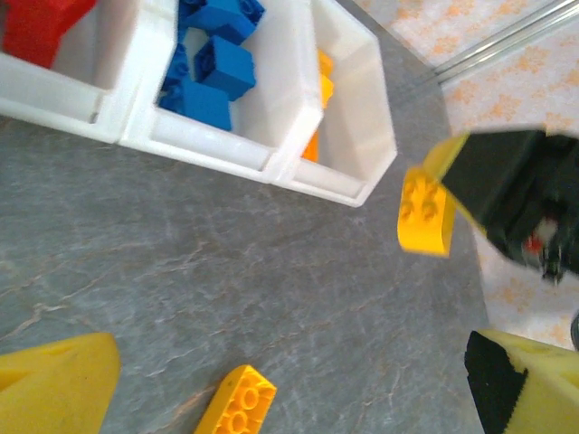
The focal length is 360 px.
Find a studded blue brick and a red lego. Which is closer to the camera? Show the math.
Studded blue brick: at (223, 65), depth ~ 27.7 cm
Red lego: at (37, 23), depth ~ 17.8 cm
Depths: 17.8 < 27.7
Closer: red lego
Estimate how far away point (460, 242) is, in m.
0.61
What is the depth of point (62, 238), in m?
0.20
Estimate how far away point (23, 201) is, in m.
0.20
